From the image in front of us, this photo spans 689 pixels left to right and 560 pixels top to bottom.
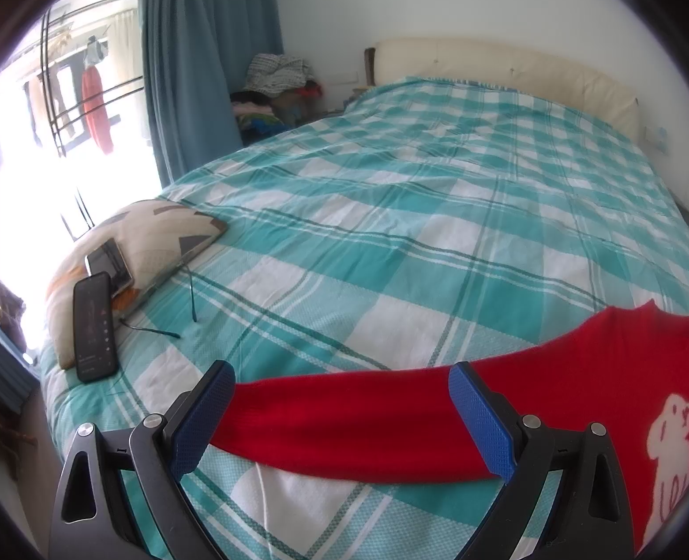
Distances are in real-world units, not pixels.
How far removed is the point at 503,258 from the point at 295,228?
0.295 m

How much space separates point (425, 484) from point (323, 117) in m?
2.077

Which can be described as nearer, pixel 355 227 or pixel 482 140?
pixel 355 227

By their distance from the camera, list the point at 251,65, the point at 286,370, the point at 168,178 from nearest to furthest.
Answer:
the point at 286,370, the point at 168,178, the point at 251,65

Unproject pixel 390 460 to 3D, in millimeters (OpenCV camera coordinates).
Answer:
(33, 126, 159)

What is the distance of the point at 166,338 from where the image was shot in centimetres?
27.0

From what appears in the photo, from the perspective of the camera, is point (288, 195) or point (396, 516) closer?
point (396, 516)

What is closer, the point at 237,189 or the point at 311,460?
the point at 311,460

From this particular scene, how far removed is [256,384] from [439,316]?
18.3cm

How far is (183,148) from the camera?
127.5cm

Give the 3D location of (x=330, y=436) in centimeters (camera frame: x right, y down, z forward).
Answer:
(-1.0, 11.6, 18.0)

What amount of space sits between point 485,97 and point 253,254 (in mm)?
1291

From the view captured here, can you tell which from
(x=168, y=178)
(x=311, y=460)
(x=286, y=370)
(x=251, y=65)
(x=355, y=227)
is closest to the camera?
(x=311, y=460)

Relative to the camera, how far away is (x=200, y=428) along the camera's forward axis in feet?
0.231

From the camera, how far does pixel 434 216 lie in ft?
1.237

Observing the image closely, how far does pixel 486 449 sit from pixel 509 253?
0.298 metres

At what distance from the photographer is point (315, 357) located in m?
0.236

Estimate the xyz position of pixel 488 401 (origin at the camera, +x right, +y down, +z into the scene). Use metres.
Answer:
(0.047, 0.039, 0.074)

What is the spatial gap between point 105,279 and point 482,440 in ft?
1.510

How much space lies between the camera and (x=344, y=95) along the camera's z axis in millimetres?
1672

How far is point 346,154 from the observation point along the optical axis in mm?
646

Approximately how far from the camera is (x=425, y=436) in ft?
0.553

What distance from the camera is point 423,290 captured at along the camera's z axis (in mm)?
279
